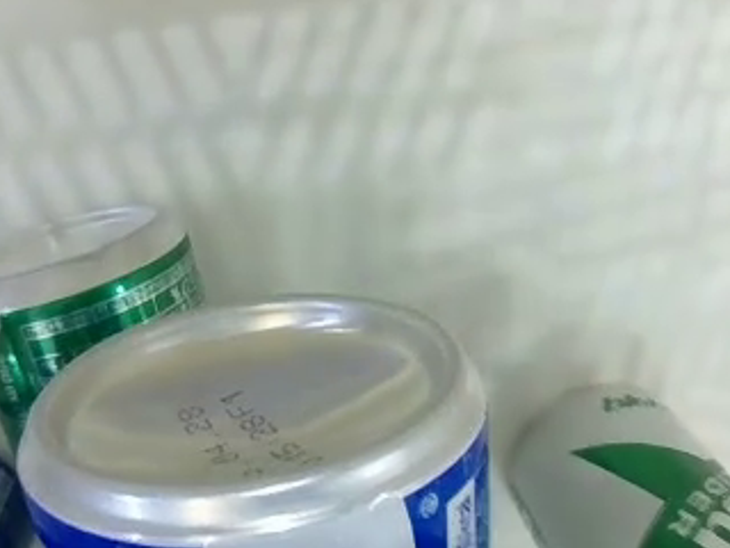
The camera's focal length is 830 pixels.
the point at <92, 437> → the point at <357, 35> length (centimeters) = 12.7
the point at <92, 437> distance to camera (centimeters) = 9.2
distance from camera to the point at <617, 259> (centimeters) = 21.7
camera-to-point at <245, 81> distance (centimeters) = 18.9
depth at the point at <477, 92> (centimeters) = 19.8
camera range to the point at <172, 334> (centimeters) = 11.6
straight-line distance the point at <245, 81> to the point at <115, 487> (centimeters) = 12.7
